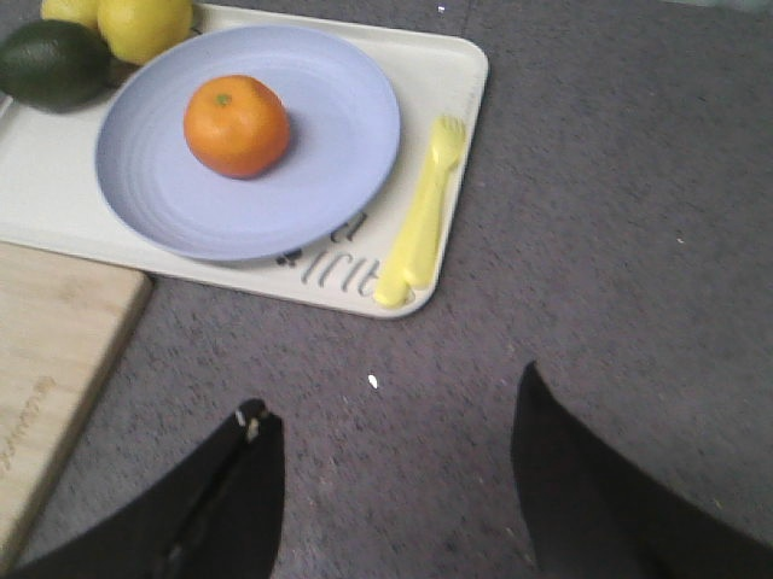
### Sideways adjustment for the wooden cutting board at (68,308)?
(A) left by 0.214m (B) right by 0.214m
A

### How far must I push the gripper forward so the fingertips line up with the wooden cutting board?
(A) 0.167m (B) 0.267m
B

